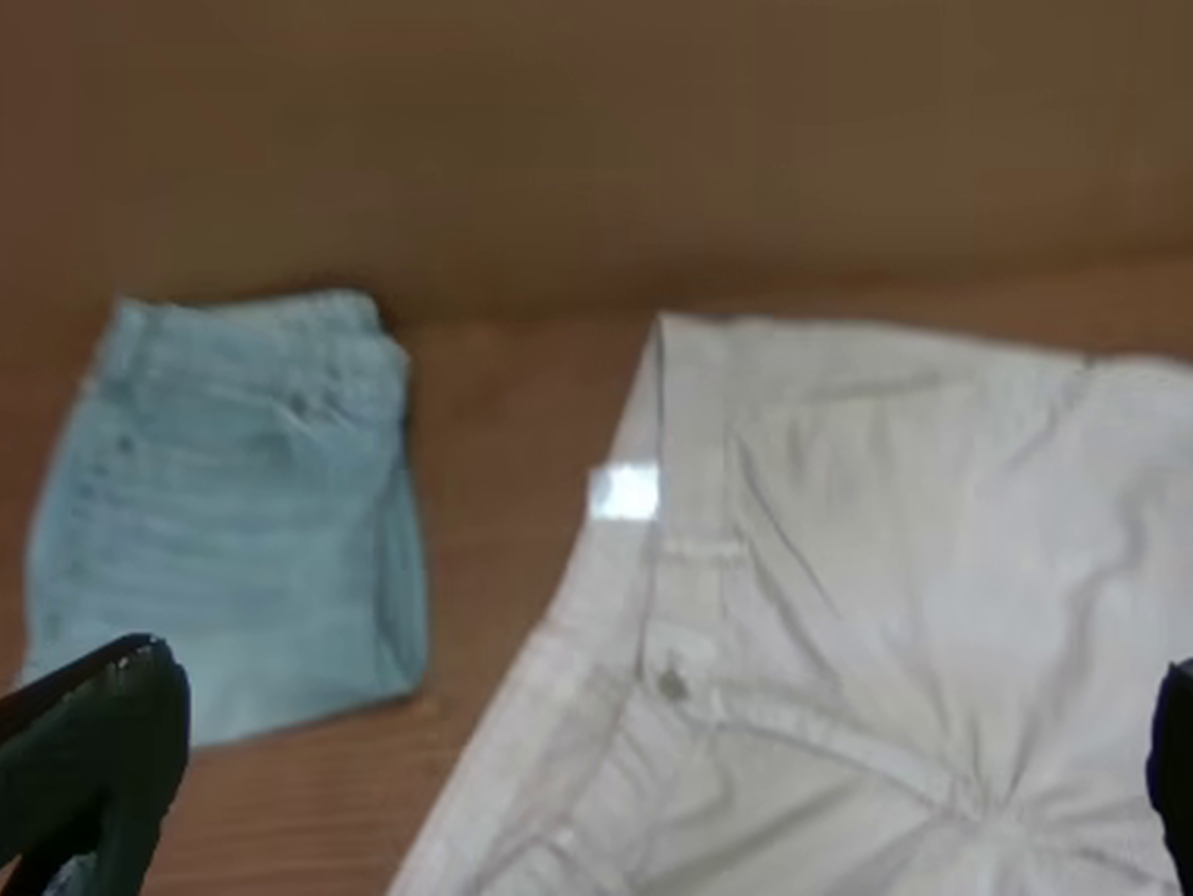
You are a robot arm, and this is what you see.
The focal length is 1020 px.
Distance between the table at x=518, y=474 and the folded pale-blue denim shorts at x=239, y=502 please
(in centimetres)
approximately 16.7 cm

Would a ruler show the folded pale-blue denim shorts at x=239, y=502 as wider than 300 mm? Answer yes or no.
no

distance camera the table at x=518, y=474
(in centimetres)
approximately 64.1 cm

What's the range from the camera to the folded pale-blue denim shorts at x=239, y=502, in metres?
approximately 0.610 m

